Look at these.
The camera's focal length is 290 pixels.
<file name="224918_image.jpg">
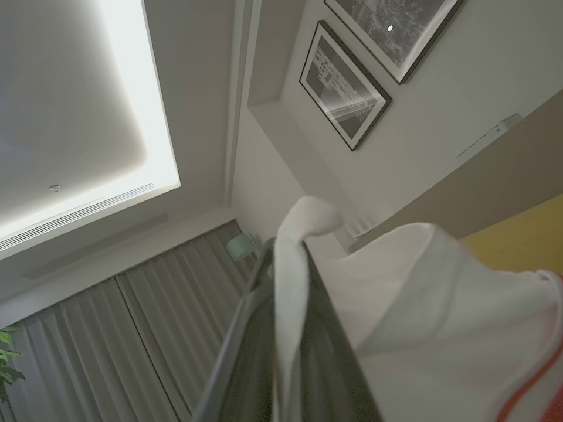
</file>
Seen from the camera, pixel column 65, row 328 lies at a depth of 2.83 m.
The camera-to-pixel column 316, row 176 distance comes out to 1.96 m.
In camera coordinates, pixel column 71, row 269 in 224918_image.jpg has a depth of 3.02 m.
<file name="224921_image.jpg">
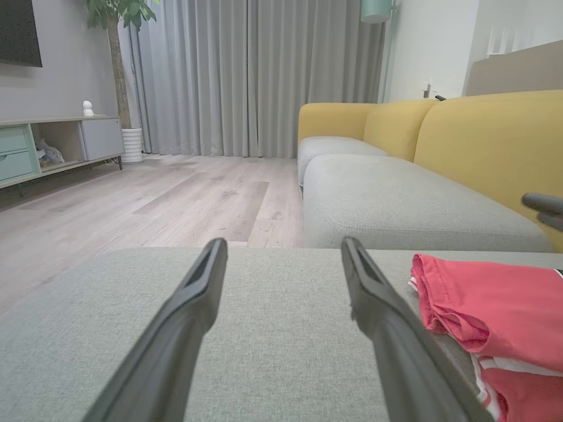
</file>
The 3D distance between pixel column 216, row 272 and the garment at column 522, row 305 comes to 0.29 m.
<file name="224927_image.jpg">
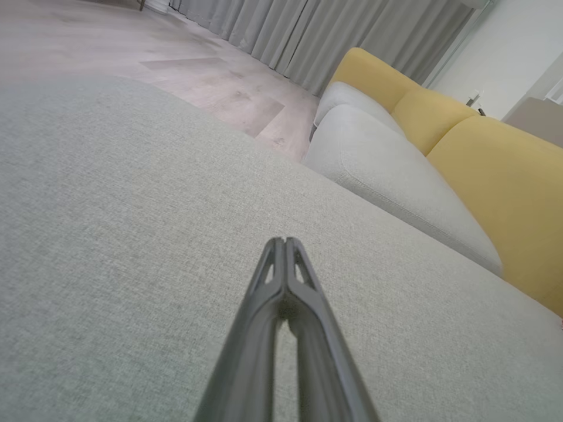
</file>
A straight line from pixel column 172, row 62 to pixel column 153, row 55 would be 0.11 m long.
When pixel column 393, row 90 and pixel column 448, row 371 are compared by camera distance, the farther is pixel column 393, row 90.
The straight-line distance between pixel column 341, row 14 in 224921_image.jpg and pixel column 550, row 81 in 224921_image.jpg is 2.72 m.
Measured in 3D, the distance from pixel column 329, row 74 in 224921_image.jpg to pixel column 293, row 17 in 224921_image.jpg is 0.72 m.
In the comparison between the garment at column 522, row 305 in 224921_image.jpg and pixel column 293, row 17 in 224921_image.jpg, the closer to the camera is the garment at column 522, row 305 in 224921_image.jpg.
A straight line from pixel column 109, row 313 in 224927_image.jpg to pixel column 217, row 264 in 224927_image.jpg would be 0.07 m long.
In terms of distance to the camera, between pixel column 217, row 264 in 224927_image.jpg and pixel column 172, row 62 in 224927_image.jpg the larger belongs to pixel column 172, row 62 in 224927_image.jpg.
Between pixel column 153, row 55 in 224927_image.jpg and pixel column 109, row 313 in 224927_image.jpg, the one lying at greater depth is pixel column 153, row 55 in 224927_image.jpg.
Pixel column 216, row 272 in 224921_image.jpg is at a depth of 0.09 m.
